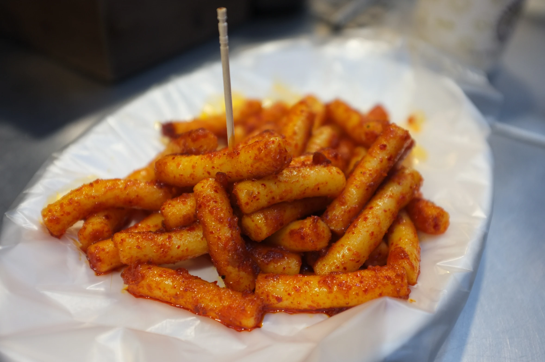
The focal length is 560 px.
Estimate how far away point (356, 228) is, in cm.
22.3
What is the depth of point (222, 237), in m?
0.210
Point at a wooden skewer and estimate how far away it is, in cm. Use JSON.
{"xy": [226, 74], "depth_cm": 21.3}
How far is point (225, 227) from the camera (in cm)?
21.0
